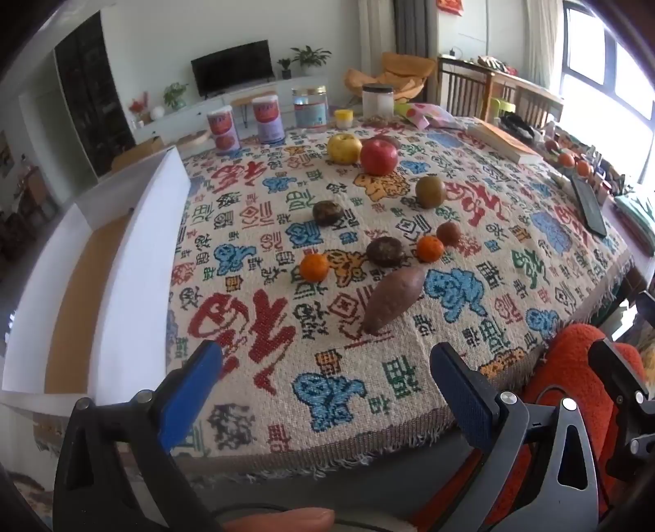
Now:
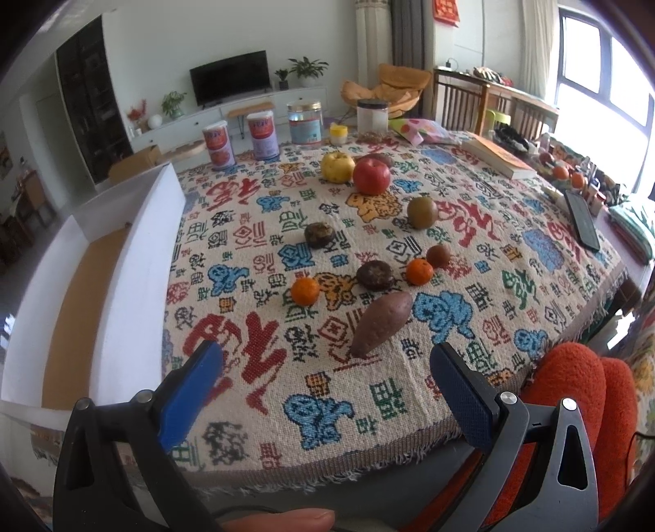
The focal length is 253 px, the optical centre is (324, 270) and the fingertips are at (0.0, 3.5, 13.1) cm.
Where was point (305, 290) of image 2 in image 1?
[314, 267]
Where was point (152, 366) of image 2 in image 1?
[155, 349]
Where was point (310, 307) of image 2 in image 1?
[319, 284]
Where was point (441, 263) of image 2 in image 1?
[451, 241]
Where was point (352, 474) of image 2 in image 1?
[364, 458]
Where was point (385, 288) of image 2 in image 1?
[396, 265]
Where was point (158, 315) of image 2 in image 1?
[163, 297]
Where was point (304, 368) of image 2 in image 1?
[314, 346]
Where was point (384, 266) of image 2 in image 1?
[394, 241]
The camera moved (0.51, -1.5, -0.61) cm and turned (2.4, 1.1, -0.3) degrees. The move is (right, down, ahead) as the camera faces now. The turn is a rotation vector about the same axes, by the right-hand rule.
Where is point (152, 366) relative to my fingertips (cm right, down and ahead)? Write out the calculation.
In image 1: (155, 349)
Lens distortion: too large to triangulate
Depth by eye ≈ 21.3 cm
Right of the camera ≈ -18.6 cm
Down from the camera ≈ 10.4 cm
Offset = (right, down, depth) − fingertips = (-18.6, 10.4, 21.3) − (0.0, 3.5, 13.1) = (-18.6, 6.9, 8.2) cm
Would the fingertips close on that exact spot? no
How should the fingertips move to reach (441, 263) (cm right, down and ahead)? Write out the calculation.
In image 1: (451, 241)
Lens distortion: too large to triangulate
Depth by eye ≈ 29.3 cm
Right of the camera ≈ 14.6 cm
Down from the camera ≈ -0.9 cm
Offset = (right, down, depth) − fingertips = (14.6, -0.9, 29.3) − (0.0, 3.5, 13.1) = (14.6, -4.4, 16.2) cm
Would the fingertips close on that exact spot? no
